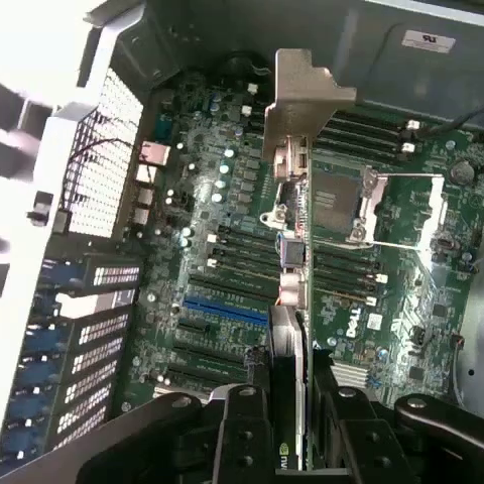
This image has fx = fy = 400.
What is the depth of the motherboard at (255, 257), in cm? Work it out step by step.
Physical size ≈ 30.3 cm
Edge pixels: (128, 236), (467, 292)
Apparent size = √((467 - 128)² + (292 - 236)²) = 344 px
Distance = focal length · physical size / apparent size = 400 · 30.3 / 344 = 35.2 cm
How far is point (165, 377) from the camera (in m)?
0.351
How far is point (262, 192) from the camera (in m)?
0.359
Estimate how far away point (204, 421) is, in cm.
10.1
